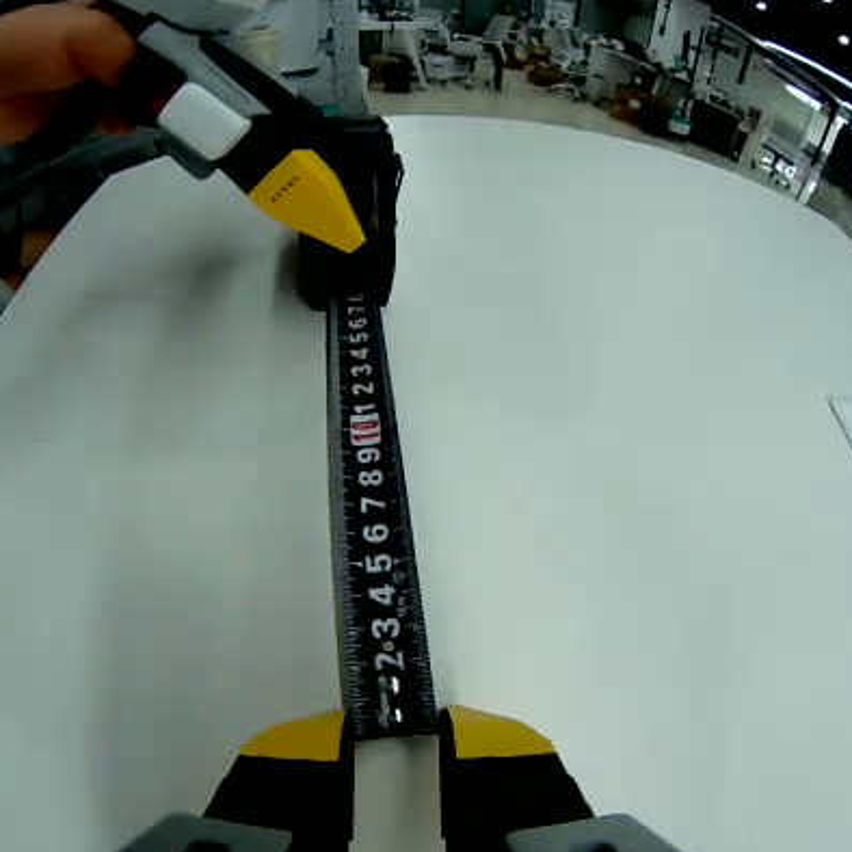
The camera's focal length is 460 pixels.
Width across the tape measure located at [383, 651], please. (Unit: millimeters) Answer: 22
